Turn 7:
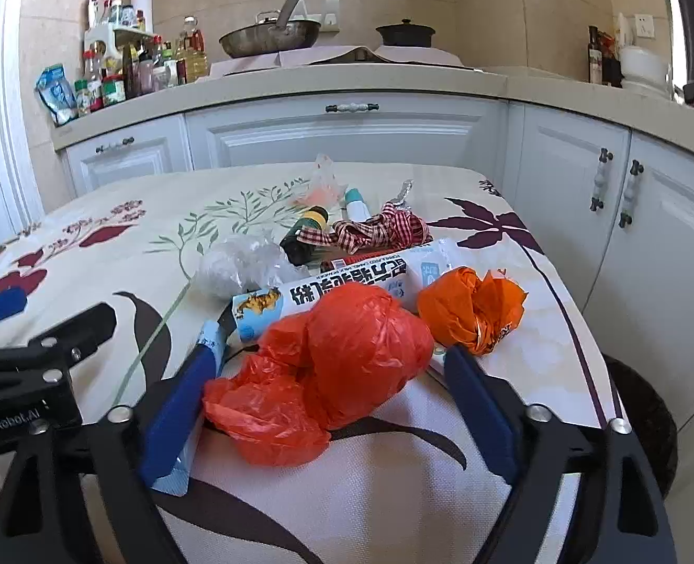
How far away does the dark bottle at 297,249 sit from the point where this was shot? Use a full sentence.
The distance from the camera to the dark bottle at 297,249 is 8 inches.
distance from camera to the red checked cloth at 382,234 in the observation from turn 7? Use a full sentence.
From the lens, the red checked cloth at 382,234 in the observation from turn 7 is about 9 inches away.
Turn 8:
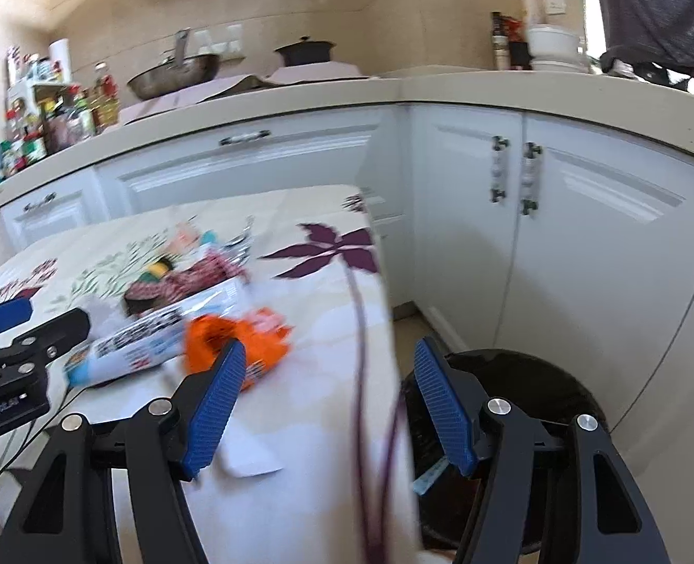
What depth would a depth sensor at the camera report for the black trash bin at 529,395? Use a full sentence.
In camera coordinates, the black trash bin at 529,395 has a depth of 15 inches.
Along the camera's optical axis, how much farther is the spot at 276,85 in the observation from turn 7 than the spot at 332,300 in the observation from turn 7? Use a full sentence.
The extra depth of the spot at 276,85 in the observation from turn 7 over the spot at 332,300 in the observation from turn 7 is 19 inches.
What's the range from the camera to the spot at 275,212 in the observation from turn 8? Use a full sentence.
The spot at 275,212 in the observation from turn 8 has a depth from the camera of 16 inches.
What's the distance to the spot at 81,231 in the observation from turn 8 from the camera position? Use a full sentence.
The spot at 81,231 in the observation from turn 8 lies at roughly 19 inches from the camera.
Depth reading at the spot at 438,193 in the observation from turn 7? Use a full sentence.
Seen from the camera, the spot at 438,193 in the observation from turn 7 lies at a depth of 14 inches.
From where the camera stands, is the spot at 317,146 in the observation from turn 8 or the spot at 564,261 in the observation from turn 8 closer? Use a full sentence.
Of the spot at 564,261 in the observation from turn 8 and the spot at 317,146 in the observation from turn 8, the one nearer the lens is the spot at 564,261 in the observation from turn 8.
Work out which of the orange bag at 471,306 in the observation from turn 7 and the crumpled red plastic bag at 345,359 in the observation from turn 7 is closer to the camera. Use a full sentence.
Comparing how far the orange bag at 471,306 in the observation from turn 7 and the crumpled red plastic bag at 345,359 in the observation from turn 7 are from the camera, the nearer is the crumpled red plastic bag.
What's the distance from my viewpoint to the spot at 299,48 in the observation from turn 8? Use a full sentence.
The estimated depth of the spot at 299,48 in the observation from turn 8 from the camera is 31 inches.
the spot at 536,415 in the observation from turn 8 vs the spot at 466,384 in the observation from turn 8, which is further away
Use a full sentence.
Depth comparison of the spot at 536,415 in the observation from turn 8 and the spot at 466,384 in the observation from turn 8: the farther is the spot at 536,415 in the observation from turn 8.
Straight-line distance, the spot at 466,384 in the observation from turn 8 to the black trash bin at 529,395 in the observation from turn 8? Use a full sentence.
The distance separating the spot at 466,384 in the observation from turn 8 and the black trash bin at 529,395 in the observation from turn 8 is roughly 15 inches.
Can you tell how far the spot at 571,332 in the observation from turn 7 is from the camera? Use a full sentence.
The depth of the spot at 571,332 in the observation from turn 7 is 6 inches.
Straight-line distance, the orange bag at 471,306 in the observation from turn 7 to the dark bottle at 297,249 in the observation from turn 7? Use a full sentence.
Measured in 3D, the distance from the orange bag at 471,306 in the observation from turn 7 to the dark bottle at 297,249 in the observation from turn 7 is 5 inches.
